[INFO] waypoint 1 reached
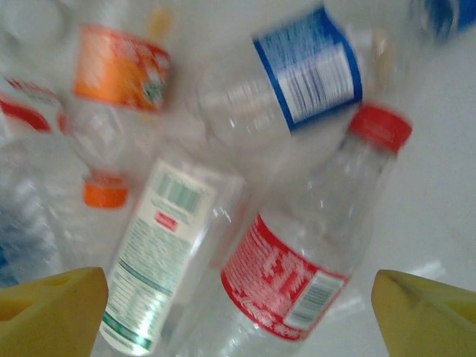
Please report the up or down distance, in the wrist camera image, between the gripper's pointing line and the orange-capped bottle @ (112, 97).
3.6 centimeters up
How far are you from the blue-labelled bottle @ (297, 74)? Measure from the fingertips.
11.1 centimeters
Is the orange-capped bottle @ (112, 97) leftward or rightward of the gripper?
Left
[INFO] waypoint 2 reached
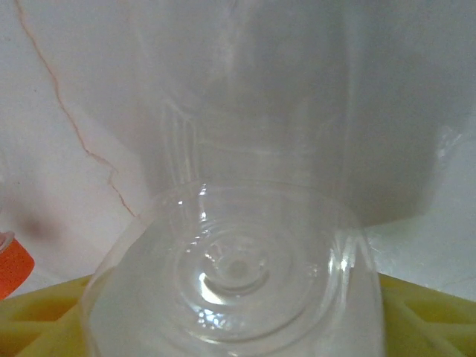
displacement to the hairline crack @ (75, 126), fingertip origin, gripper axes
5.9 centimeters left, 4.2 centimeters up, 3.2 centimeters forward
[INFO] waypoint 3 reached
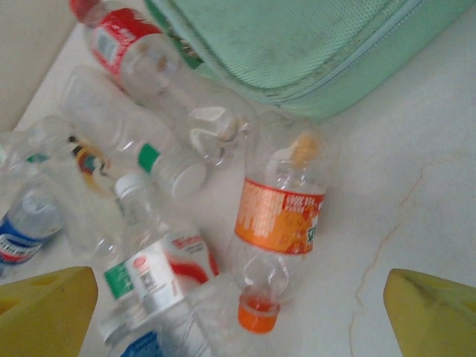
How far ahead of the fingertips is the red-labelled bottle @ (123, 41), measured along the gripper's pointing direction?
19.4 centimeters
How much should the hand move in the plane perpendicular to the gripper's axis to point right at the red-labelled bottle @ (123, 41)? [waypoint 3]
9.7 centimeters left, 6.6 centimeters up
